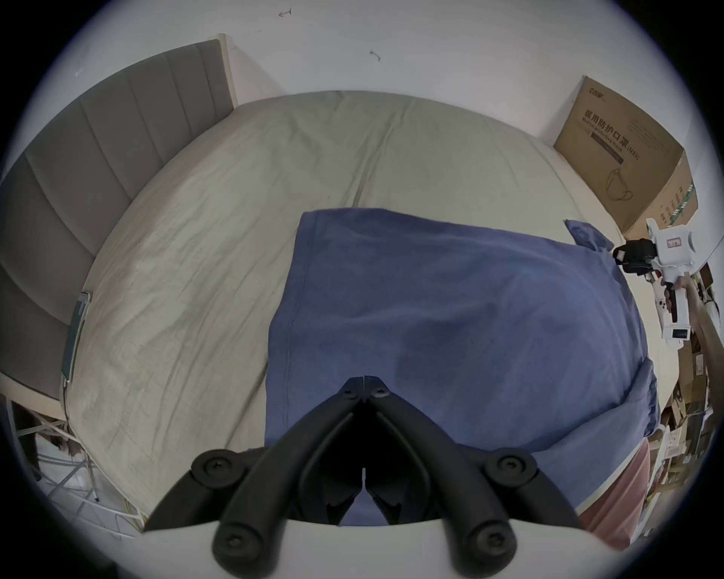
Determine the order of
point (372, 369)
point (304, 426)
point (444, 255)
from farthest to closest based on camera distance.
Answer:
point (444, 255) > point (372, 369) > point (304, 426)

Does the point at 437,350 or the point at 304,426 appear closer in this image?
the point at 304,426

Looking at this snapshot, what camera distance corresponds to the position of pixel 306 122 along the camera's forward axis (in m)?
0.380

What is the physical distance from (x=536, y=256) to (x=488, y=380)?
171mm

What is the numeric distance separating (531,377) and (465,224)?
0.619 feet

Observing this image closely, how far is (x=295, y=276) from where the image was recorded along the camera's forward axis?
0.189 m

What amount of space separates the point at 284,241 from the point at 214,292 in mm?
88

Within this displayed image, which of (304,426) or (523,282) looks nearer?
(304,426)

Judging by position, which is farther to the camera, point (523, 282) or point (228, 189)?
point (228, 189)

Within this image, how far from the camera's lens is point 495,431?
13.3 cm

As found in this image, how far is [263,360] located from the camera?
15.3 centimetres

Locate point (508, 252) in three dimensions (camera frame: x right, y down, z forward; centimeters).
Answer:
(17.1, -4.5, 21.1)

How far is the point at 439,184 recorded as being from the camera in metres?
0.271

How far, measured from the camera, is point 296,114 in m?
0.417

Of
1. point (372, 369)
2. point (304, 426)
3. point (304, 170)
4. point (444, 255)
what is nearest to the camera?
point (304, 426)

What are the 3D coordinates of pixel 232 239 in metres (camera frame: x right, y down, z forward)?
(-0.147, -0.057, 0.210)

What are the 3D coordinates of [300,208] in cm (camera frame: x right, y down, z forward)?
(-7.2, -9.6, 23.3)

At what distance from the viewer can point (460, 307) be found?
0.181 m

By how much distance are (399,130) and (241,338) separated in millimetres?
467

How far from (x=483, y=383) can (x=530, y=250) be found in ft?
0.607

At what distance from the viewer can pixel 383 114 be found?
424mm

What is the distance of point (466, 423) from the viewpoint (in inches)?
5.46

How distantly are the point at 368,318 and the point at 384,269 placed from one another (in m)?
0.050
